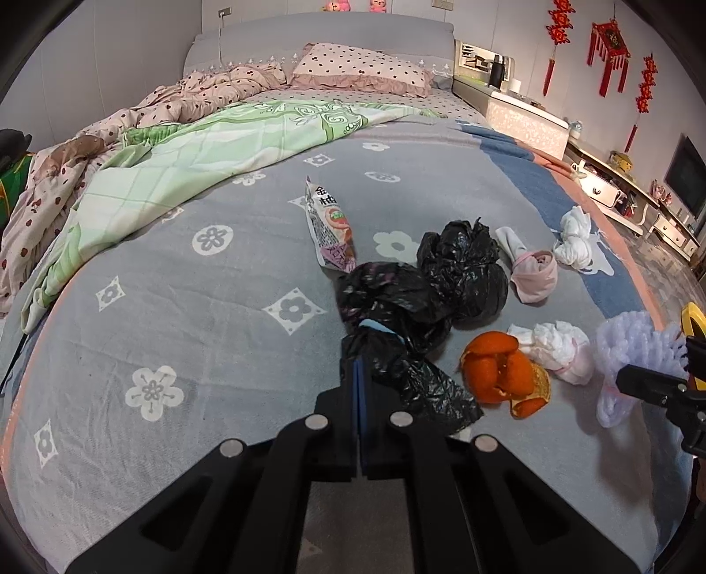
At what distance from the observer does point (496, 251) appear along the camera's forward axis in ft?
0.63

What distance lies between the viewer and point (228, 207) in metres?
0.29

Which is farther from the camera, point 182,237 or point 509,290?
point 182,237

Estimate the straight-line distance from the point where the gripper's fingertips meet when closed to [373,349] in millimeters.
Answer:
20

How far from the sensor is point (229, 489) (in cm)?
4.9

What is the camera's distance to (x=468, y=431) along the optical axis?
0.14 meters

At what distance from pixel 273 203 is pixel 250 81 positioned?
1.36m

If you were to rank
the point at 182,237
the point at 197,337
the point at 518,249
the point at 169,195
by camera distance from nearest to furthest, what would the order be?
the point at 197,337 < the point at 518,249 < the point at 182,237 < the point at 169,195

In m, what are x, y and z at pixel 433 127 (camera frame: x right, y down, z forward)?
(0.187, -0.402, 0.519)

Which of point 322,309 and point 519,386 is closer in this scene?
point 519,386

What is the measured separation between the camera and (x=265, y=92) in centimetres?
104.1

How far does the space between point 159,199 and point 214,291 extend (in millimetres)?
195

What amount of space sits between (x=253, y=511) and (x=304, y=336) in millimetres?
149

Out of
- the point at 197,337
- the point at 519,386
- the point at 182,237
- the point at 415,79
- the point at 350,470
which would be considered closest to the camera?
the point at 350,470

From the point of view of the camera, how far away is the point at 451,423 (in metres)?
0.13

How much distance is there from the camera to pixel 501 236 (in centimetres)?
24.7

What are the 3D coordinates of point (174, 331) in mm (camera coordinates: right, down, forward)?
(-140, 24, 179)

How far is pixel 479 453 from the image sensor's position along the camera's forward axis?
0.06 metres

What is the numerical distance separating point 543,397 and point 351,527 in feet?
0.47

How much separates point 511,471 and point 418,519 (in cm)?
2.9

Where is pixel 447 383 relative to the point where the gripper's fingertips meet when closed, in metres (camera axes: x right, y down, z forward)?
(0.052, 0.010, 0.006)

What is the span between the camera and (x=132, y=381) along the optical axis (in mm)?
143

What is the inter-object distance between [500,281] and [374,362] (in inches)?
4.81

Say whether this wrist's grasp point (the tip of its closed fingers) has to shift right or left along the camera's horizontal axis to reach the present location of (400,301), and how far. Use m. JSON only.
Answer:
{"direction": "right", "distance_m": 0.028}

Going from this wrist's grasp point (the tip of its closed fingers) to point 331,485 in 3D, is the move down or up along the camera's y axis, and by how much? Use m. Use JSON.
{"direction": "down", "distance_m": 0.065}

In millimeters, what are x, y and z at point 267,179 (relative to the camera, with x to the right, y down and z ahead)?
(-118, -166, 335)

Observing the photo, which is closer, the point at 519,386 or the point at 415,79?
the point at 519,386
